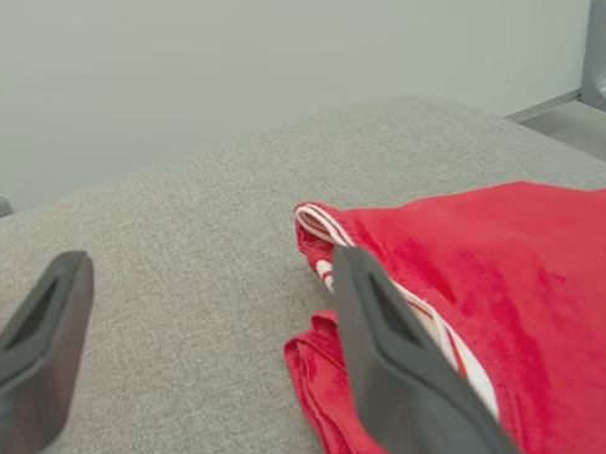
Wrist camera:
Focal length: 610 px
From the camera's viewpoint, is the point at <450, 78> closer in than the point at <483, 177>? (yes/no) no
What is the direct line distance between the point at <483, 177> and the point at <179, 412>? About 0.211 m apart.
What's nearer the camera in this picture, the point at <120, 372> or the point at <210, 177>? The point at <120, 372> is closer to the camera.
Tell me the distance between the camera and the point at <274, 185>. Estimated at 0.357 m.
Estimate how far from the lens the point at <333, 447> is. Maybe 0.181 m.
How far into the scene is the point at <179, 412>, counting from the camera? Estimated at 0.222 m.
